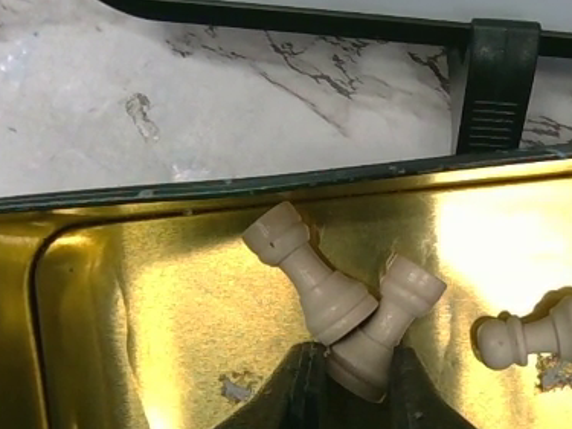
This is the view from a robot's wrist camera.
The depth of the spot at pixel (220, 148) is 16.6 cm.
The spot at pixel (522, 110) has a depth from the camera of 12.7 cm.
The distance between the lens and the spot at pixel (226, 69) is 16.7 cm.
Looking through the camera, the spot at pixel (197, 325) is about 16.1 cm away.
